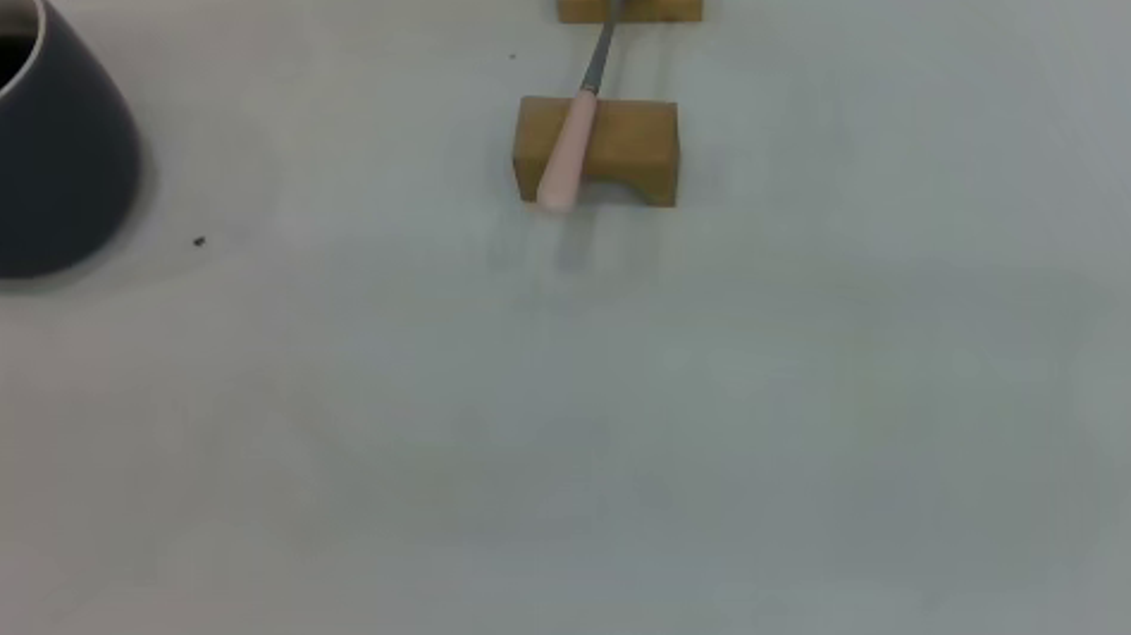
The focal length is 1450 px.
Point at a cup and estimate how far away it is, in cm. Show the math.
Position in the image: (48, 137)
Edges: (51, 5), (51, 273)
Apparent size = 273 - 5 = 268 px
True size ~ 9.8 cm
Depth = focal length * true size / apparent size = 1450 * 9.8 / 268 = 53.0 cm
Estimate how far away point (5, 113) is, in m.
0.483
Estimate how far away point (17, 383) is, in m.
0.525
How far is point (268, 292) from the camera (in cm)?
54.4
